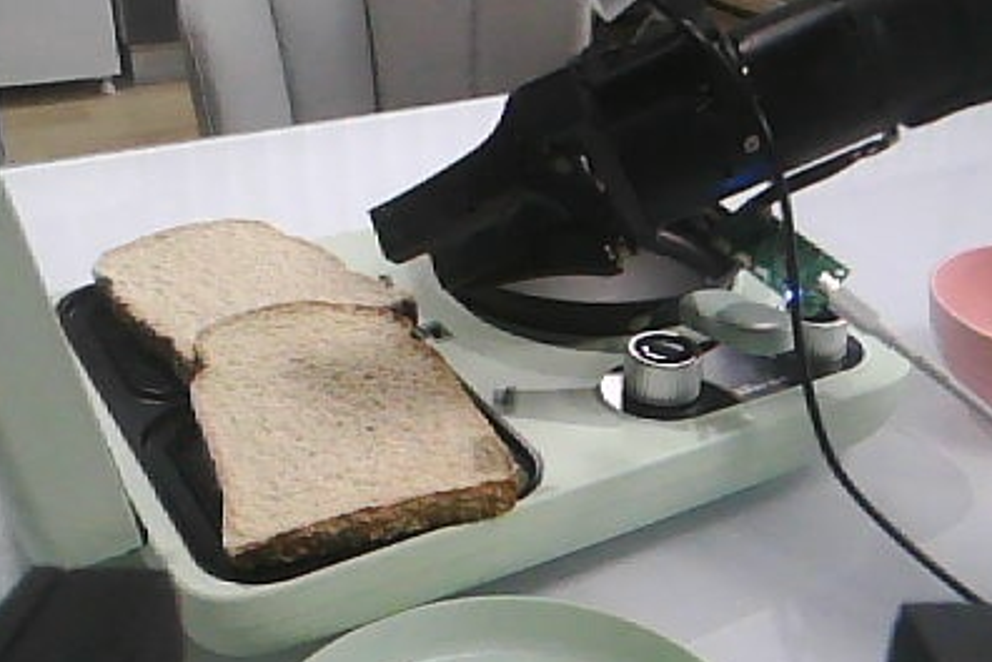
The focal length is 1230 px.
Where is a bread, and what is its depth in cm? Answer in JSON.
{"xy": [349, 442], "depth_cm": 45.6}
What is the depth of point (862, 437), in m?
0.554
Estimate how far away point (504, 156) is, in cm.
42.3
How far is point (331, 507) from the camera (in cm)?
42.4
